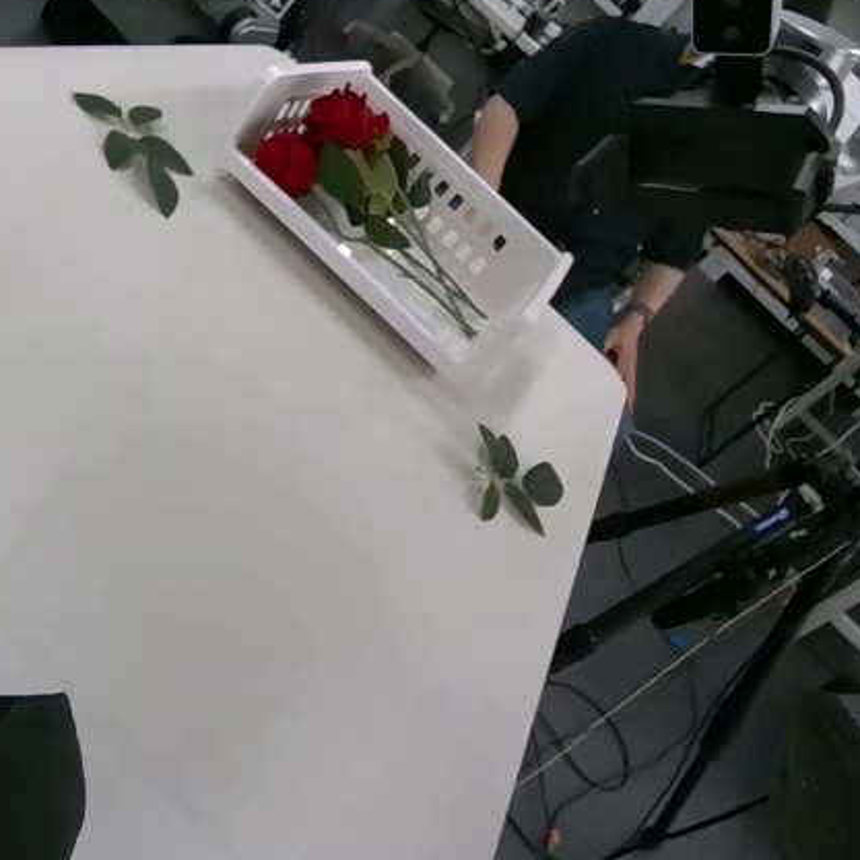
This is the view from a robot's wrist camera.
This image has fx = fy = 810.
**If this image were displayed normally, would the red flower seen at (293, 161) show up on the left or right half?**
Left.

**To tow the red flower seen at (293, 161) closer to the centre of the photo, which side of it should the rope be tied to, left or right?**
Right.

